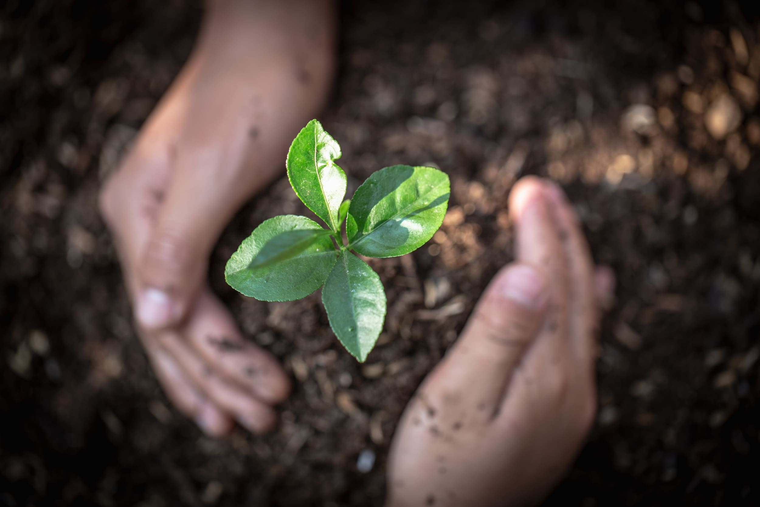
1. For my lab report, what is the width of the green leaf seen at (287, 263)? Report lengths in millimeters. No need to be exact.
34mm
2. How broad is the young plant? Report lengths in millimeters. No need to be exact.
88mm
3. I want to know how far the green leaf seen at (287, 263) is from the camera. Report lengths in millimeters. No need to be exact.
259mm
